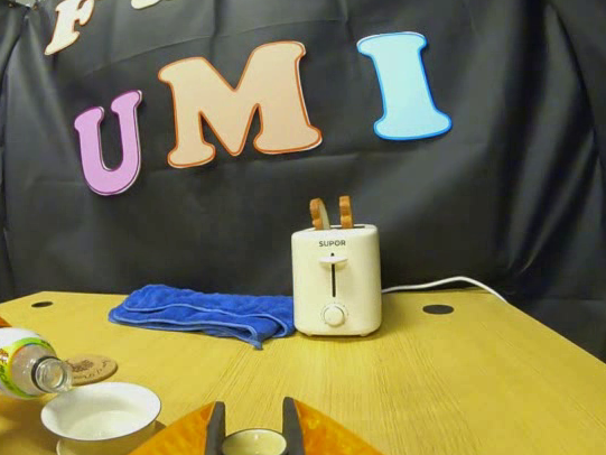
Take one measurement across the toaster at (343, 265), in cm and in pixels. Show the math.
Actual span ≈ 12.5 cm
Edges: (293, 268), (380, 264)
Apparent span = sqrt((380 - 293)^2 + (268 - 264)^2) = 87 px
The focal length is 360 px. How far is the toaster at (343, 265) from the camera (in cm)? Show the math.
Depth = focal length * actual span / apparent span = 360 * 12.5 / 87 = 51.7 cm
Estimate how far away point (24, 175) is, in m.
1.077
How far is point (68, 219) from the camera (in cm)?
105.2
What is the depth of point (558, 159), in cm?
51.3
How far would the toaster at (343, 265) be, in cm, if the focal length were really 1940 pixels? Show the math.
Depth = focal length * actual span / apparent span = 1940 * 12.5 / 87 = 278.7 cm
